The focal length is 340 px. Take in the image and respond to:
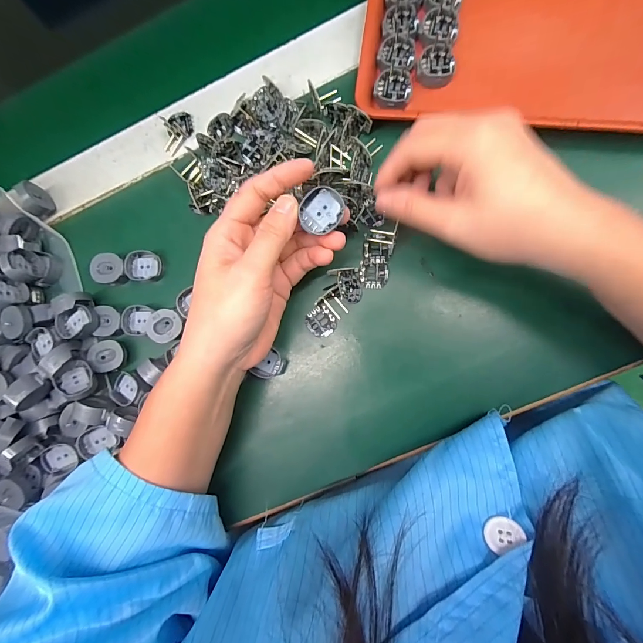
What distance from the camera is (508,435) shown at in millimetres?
232

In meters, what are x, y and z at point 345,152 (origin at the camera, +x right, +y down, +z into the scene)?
(0.019, -0.135, 0.273)

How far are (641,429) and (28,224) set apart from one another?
469mm

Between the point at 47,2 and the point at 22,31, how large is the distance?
2.793ft

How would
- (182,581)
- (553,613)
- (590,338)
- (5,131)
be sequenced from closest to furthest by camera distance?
(553,613) < (182,581) < (590,338) < (5,131)

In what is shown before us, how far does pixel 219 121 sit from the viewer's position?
0.890 ft

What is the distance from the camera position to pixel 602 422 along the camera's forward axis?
0.676ft

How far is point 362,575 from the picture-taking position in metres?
0.160

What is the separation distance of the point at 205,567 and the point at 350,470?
0.117 metres

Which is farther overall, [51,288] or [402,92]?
[51,288]

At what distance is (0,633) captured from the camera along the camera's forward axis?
0.181 meters

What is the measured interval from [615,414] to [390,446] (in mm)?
142

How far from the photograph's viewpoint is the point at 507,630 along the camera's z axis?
0.148m

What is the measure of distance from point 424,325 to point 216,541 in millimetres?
220

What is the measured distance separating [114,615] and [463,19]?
47.7 centimetres

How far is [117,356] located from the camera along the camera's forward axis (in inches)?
10.99

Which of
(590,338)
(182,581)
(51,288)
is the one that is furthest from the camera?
(51,288)

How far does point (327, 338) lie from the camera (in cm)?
26.9

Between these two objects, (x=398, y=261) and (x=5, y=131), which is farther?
(x=5, y=131)

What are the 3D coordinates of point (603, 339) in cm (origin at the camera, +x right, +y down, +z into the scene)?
(20.8, 1.3, 25.4)

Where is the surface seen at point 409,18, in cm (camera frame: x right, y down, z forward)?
(6.8, -23.6, 26.7)

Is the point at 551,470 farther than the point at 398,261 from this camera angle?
No

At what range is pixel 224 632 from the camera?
0.585 feet
